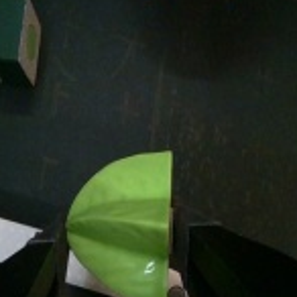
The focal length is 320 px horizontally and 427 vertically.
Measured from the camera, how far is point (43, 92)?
0.24 metres

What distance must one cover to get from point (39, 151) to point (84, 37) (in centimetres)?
7.4

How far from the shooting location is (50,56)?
24.0 centimetres

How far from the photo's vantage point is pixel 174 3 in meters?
0.26

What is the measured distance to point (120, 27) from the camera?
0.25m

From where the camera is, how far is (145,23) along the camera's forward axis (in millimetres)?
252

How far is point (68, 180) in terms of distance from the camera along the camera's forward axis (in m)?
0.23

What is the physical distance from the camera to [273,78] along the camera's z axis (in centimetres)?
25.6

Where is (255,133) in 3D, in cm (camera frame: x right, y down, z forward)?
(7.9, -0.8, 24.9)

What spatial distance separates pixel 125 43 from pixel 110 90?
1.18 inches

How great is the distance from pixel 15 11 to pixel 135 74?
0.299ft

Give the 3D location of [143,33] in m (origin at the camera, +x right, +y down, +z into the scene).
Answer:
(-0.005, -0.066, 0.251)

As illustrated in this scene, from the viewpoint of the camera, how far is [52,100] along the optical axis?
0.24m

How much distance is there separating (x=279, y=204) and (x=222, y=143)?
53 mm

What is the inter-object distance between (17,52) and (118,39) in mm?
81

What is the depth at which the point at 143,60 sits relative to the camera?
9.78 inches

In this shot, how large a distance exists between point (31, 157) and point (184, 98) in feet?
0.39

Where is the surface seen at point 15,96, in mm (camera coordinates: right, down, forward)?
(-101, -30, 233)
